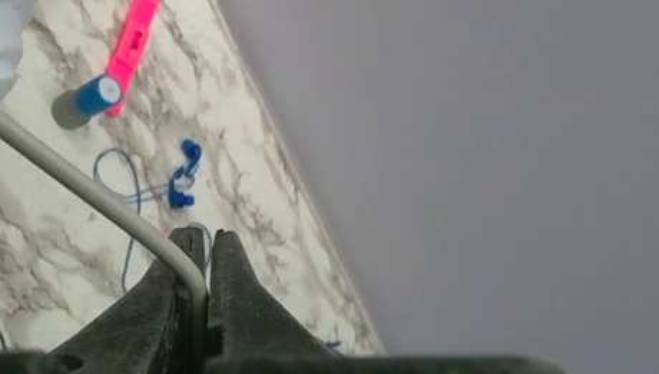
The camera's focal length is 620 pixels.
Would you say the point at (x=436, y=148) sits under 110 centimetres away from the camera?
yes
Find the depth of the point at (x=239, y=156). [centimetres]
69.5 centimetres
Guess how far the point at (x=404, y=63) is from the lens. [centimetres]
66.8 centimetres
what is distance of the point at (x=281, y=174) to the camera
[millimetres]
751 millimetres
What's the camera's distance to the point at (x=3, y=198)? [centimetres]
45.2 centimetres
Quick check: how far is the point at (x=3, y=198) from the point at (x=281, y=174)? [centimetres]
35.7 centimetres
